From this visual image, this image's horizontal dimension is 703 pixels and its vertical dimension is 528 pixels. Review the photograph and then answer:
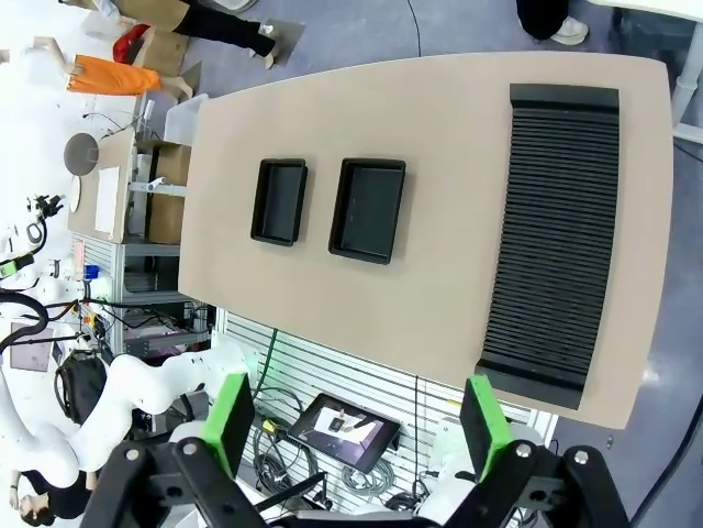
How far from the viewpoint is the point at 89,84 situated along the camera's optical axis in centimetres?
199.9

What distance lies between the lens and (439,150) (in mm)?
663

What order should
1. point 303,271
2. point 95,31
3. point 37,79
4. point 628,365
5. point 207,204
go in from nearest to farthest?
point 628,365, point 303,271, point 207,204, point 37,79, point 95,31

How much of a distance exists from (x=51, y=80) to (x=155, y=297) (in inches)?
92.81

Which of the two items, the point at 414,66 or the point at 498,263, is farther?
the point at 414,66

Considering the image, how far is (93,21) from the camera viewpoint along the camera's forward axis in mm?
2381

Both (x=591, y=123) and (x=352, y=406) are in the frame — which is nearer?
(x=591, y=123)

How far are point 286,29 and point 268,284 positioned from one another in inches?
74.80

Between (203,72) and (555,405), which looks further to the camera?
(203,72)

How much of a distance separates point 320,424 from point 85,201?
2171 millimetres

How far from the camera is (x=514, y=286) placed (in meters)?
0.576

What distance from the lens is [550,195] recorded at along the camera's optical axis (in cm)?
53.6

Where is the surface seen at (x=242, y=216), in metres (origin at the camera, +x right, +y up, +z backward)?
(-0.276, 0.149, -0.963)

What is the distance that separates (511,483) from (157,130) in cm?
358.1

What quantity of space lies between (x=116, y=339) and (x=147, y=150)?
1.208m

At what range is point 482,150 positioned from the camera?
0.618 metres

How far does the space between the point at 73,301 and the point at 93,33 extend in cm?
261.2

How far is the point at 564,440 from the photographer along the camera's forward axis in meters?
1.310

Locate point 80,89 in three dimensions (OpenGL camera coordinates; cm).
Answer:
(-183.7, 125.7, -200.1)

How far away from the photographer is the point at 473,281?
0.637 meters

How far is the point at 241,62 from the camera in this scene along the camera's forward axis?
2.286m

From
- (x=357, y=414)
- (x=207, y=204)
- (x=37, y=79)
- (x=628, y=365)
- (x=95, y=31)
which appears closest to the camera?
(x=628, y=365)

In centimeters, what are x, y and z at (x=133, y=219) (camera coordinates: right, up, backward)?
(-147.9, 37.6, -237.0)
